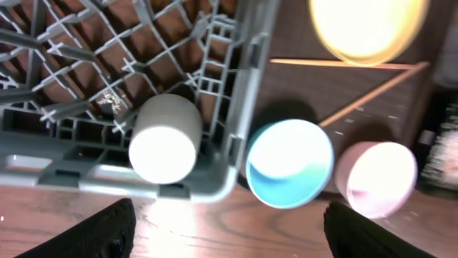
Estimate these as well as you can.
Prompt: if the hand moves 10 cm straight ahead, does it still fall short of the wooden chopstick seen at <409, 72>
(yes/no)
Response: yes

Prompt: Hey, is the hand aimed at the cup seen at <164, 145> to within about 4 cm? (yes/no)
Response: no

Prompt: side-to-side offset of the wooden chopstick seen at <409, 72> from fingertips
(in centimetres) A rough figure will do.
Response: 29 cm right

Prompt: What is the separation between the fingertips and the blue bowl seen at <287, 186> in centimetres? A rough figure will do.
Response: 26 cm

Prompt: In tool terms, how much left/right and up/down until the tool tip points at the tray seen at <96, 54> in centimetres? A rough figure will do.
Response: 15 cm left, then 3 cm up

Prompt: Measured only along the gripper's pointing direction, how far away from the fingertips is the cup seen at <164, 145> in centimetres? A rough figure will do.
Response: 10 cm

